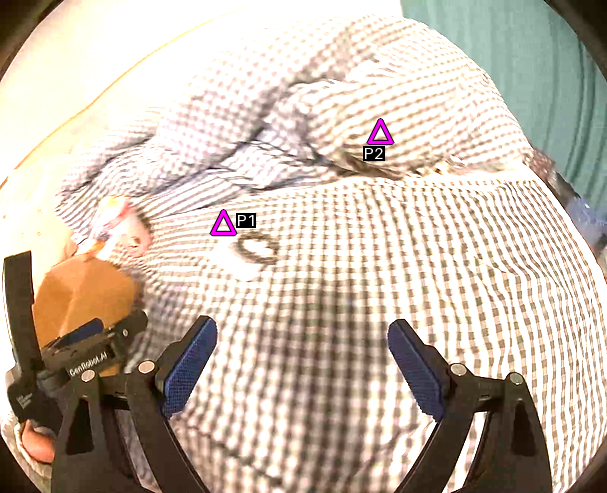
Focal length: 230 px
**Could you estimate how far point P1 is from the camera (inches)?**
17.4

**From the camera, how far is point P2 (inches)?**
12.3

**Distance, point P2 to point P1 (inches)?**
13.0

